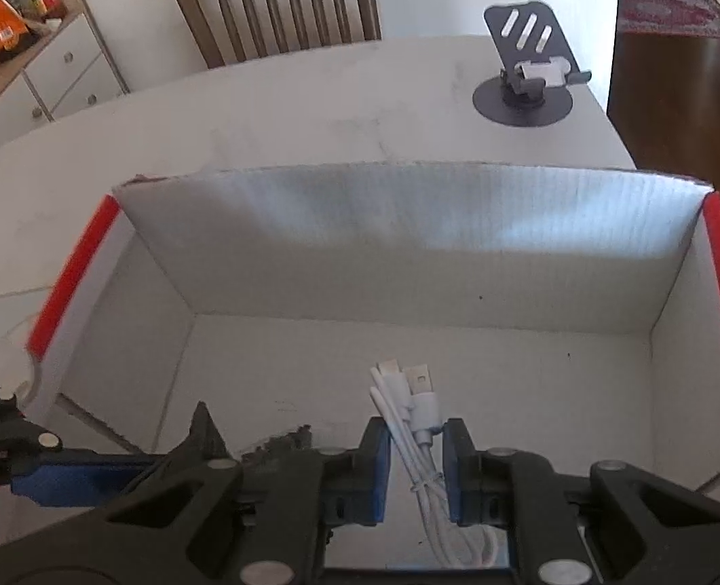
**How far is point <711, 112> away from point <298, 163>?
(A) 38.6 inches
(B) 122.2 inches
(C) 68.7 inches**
C

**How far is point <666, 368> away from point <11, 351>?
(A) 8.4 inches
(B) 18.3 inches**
B

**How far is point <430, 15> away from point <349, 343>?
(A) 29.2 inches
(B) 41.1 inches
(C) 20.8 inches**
B

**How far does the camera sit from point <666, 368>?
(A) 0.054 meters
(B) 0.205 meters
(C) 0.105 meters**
B

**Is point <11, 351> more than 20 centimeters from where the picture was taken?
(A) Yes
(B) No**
A

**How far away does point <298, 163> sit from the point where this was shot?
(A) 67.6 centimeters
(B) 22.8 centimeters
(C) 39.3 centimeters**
C

